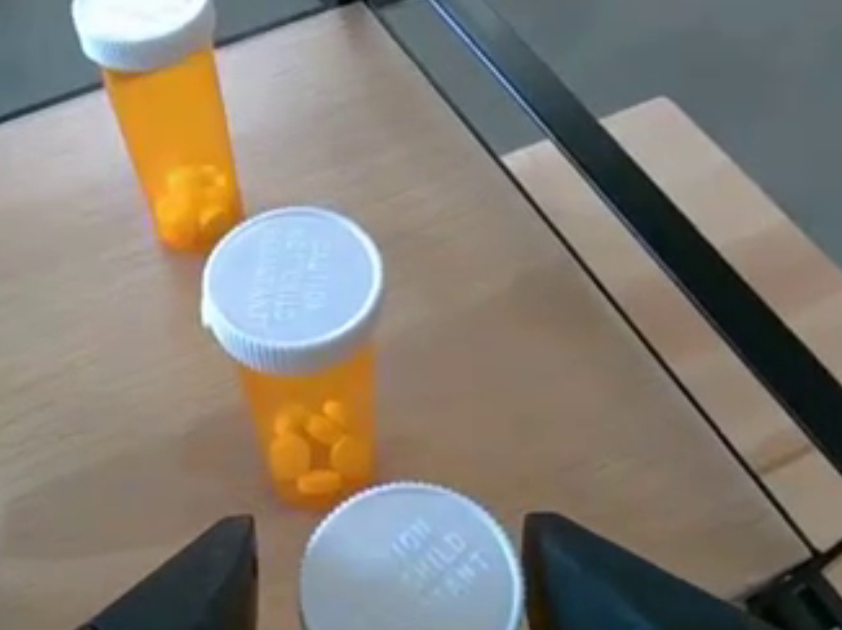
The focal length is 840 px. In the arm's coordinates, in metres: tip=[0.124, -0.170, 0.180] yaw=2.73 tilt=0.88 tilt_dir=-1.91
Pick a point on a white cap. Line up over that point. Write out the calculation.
White cap: at (414, 592)
Where the gripper would land: (405, 546)
Offset right in the image ≈ 0.001 m
Offset up in the image ≈ -0.009 m
Image right, in the arm's axes = (cos(yaw), sin(yaw)) = (cos(2.73), sin(2.73)) = (-0.916, 0.400)
Image up, in the arm's axes = (-sin(yaw), cos(yaw)) = (-0.400, -0.916)
Move = offset right × image right + offset up × image up = 0.001 × (-0.916, 0.400) + (-0.009) × (-0.400, -0.916) = (0.003, 0.009) m
New position = tip + move = (0.124, -0.170) + (0.003, 0.009) = (0.127, -0.161) m
Length of the move = √(0.003² + 0.009²) = 0.009 m
Lined up to begin with (within 0.02 m)? 0.009 < 0.02, so yes
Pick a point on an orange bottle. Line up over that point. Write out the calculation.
Orange bottle: at (293, 269)
Where the gripper would land: (405, 546)
Offset right in the image ≈ -0.014 m
Offset up in the image ≈ 0.043 m
Image right, in the arm's axes = (cos(yaw), sin(yaw)) = (cos(2.73), sin(2.73)) = (-0.916, 0.400)
Image up, in the arm's axes = (-sin(yaw), cos(yaw)) = (-0.400, -0.916)
Move = offset right × image right + offset up × image up = -0.014 × (-0.916, 0.400) + 0.043 × (-0.400, -0.916) = (-0.004, -0.045) m
New position = tip + move = (0.124, -0.170) + (-0.004, -0.045) = (0.120, -0.215) m
Length of the move = √((-0.004)² + (-0.045)²) = 0.045 m
Lined up to begin with (within 0.02 m)? 0.045 ≥ 0.02, so no
